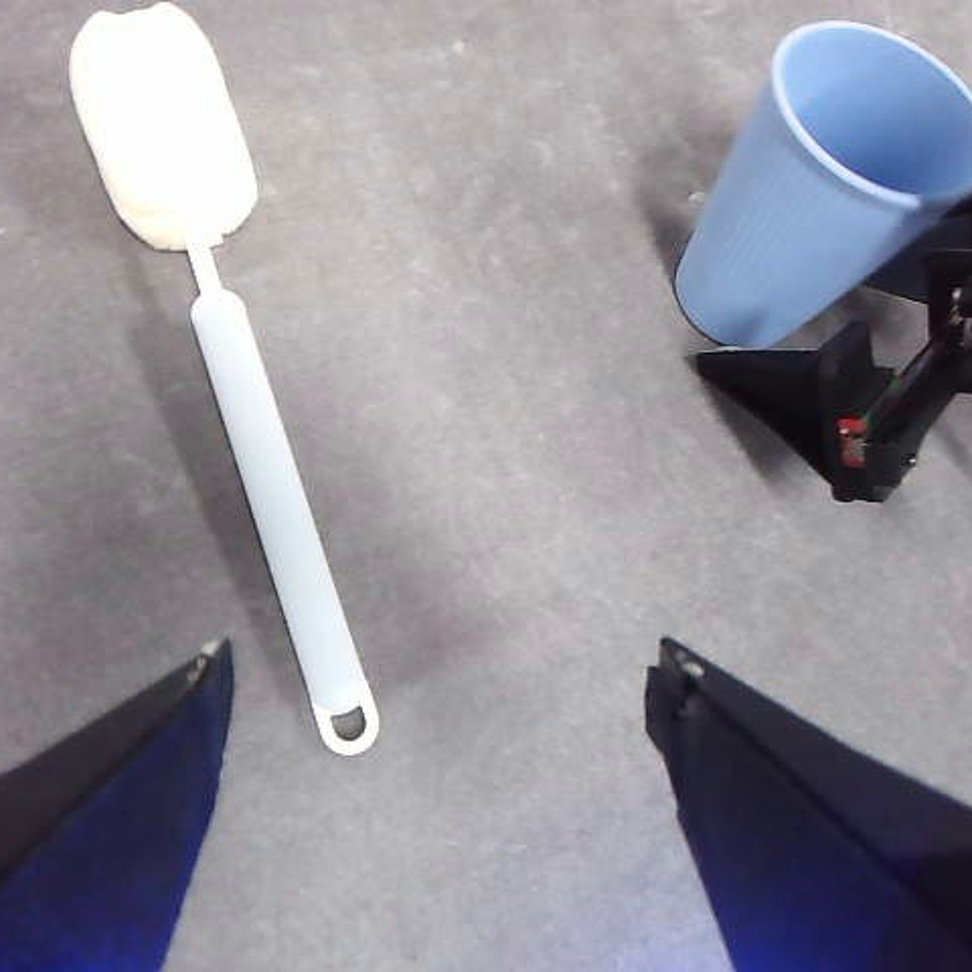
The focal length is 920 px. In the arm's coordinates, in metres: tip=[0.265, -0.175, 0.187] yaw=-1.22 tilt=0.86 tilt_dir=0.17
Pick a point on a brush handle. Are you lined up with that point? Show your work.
Brush handle: pixel (219, 318)
Where the gripper would land if lowered vertically: (333, 832)
Error right in the picture ≈ -0.052 m
Error up in the picture ≈ 0.164 m
Picture right, in the arm's axes = (cos(yaw), sin(yaw)) = (cos(-1.22), sin(-1.22)) = (0.344, -0.939)
Picture up, in the arm's axes = (-sin(yaw), cos(yaw)) = (0.939, 0.344)
Move = error right * picture right + error up * picture up = -0.052 * (0.344, -0.939) + 0.164 * (0.939, 0.344) = (0.136, 0.105) m
Target = tip + move = (0.265, -0.175) + (0.136, 0.105) = (0.401, -0.070) m
Length of the move = sqrt(0.136^2 + 0.105^2) = 0.172 m
Lined up (within 0.02 m)? 0.172 >= 0.02, so no
